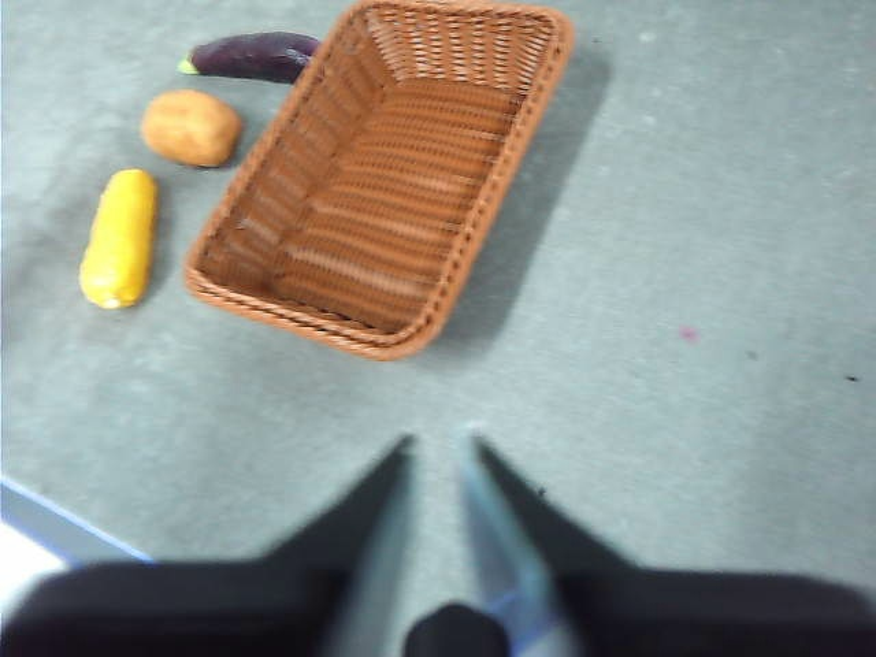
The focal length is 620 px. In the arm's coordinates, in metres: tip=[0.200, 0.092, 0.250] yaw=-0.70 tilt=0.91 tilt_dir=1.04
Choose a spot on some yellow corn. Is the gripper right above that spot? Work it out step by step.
Yellow corn: at (118, 236)
Where the gripper would land: (535, 590)
Offset right in the picture ≈ -0.301 m
Offset up in the picture ≈ 0.251 m
Picture right, in the arm's axes = (cos(yaw), sin(yaw)) = (cos(-0.70), sin(-0.70)) = (0.765, -0.644)
Picture up, in the arm's axes = (-sin(yaw), cos(yaw)) = (0.644, 0.765)
Move = offset right × picture right + offset up × picture up = -0.301 × (0.765, -0.644) + 0.251 × (0.644, 0.765) = (-0.069, 0.386) m
Target = tip + move = (0.200, 0.092) + (-0.069, 0.386) = (0.131, 0.478) m
Length of the move = √((-0.069)² + 0.386²) = 0.392 m
Lined up (within 0.02 m)? 0.392 ≥ 0.02, so no
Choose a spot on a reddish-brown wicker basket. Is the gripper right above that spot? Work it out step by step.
Reddish-brown wicker basket: at (385, 177)
Where the gripper would land: (535, 590)
Offset right in the picture ≈ -0.096 m
Offset up in the picture ≈ 0.294 m
Picture right, in the arm's axes = (cos(yaw), sin(yaw)) = (cos(-0.70), sin(-0.70)) = (0.765, -0.644)
Picture up, in the arm's axes = (-sin(yaw), cos(yaw)) = (0.644, 0.765)
Move = offset right × picture right + offset up × picture up = -0.096 × (0.765, -0.644) + 0.294 × (0.644, 0.765) = (0.116, 0.287) m
Target = tip + move = (0.200, 0.092) + (0.116, 0.287) = (0.316, 0.379) m
Length of the move = √(0.116² + 0.287²) = 0.310 m
Lined up (within 0.02 m)? 0.310 ≥ 0.02, so no
